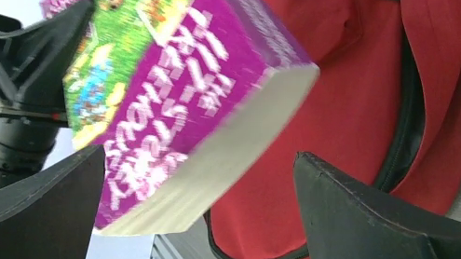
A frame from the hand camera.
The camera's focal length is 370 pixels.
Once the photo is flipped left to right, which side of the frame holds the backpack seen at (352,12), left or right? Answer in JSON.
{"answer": "left"}

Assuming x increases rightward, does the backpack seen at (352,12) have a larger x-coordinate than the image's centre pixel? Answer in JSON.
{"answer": "yes"}

